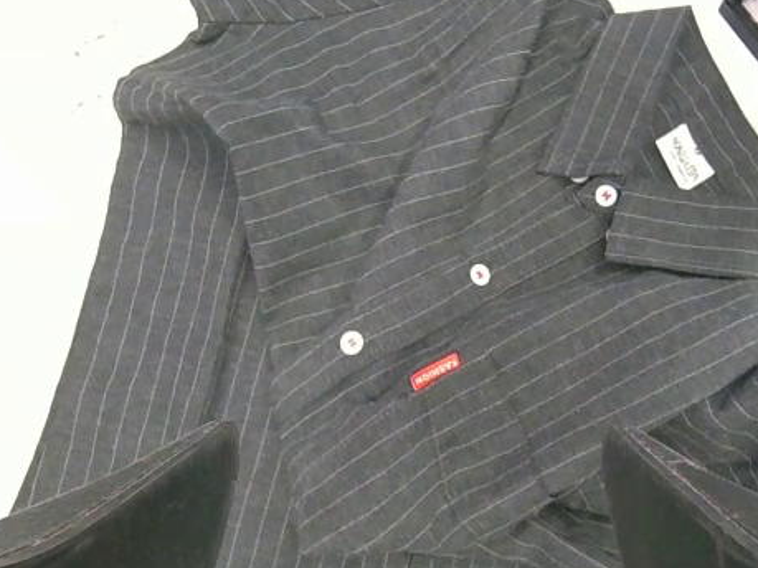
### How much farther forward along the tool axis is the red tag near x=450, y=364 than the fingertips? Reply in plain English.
The along-axis distance from the fingertips to the red tag near x=450, y=364 works out to 108 mm.

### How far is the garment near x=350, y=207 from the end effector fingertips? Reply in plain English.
From the fingertips, the distance to the garment near x=350, y=207 comes to 225 mm.

